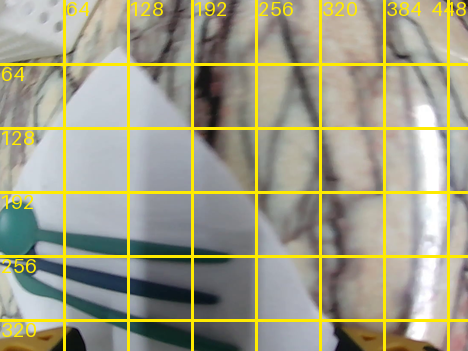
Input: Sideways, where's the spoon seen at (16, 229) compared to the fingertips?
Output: left by 12 centimetres
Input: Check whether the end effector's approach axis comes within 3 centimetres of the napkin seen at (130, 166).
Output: no
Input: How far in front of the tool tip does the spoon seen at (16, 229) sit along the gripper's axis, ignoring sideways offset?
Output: 8 centimetres
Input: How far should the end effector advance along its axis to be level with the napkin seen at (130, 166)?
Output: 7 centimetres
